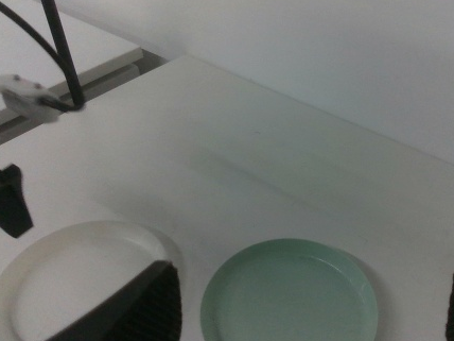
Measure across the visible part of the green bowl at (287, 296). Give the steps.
Actual span ≈ 18.5 cm
Edge pixels: (204, 297), (374, 297)
Span in pixels = 374 − 204 = 170 px
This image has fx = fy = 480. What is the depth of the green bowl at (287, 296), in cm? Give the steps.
Depth = focal length × actual span / span in pixels = 480 × 18.5 / 170 = 52.2 cm
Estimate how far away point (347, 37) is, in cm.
73.0
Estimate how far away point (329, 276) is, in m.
0.553
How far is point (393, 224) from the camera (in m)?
0.628
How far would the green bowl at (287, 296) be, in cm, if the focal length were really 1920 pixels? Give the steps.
Depth = focal length × actual span / span in pixels = 1920 × 18.5 / 170 = 208.9 cm
